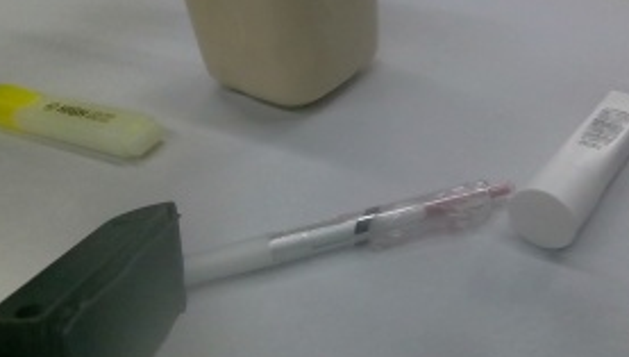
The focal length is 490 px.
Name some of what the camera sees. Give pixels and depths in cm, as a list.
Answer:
- pen [348,230]: 17.9 cm
- cup [280,7]: 22.0 cm
- tube [582,164]: 17.0 cm
- highlighter [62,123]: 25.6 cm

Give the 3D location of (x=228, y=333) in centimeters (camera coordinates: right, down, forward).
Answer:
(-2.8, 5.0, 16.2)

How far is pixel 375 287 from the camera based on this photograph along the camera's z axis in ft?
0.550

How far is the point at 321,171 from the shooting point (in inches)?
8.68

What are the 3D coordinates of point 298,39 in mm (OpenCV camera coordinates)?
(-7, -64, 231)

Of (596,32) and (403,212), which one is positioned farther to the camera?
(596,32)

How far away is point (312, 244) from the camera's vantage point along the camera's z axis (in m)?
0.178

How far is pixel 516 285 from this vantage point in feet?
0.524

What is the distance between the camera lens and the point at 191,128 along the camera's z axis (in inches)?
10.28

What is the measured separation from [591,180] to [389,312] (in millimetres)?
86

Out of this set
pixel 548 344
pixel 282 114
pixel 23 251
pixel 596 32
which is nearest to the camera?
pixel 548 344

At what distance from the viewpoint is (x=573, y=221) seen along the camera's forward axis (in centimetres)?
15.7

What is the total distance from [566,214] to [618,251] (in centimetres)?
2.9

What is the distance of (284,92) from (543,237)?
0.141 meters

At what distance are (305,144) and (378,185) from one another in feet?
0.155

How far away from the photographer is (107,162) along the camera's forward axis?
9.69 inches

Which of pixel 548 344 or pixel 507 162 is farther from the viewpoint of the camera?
pixel 507 162

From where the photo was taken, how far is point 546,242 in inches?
6.57
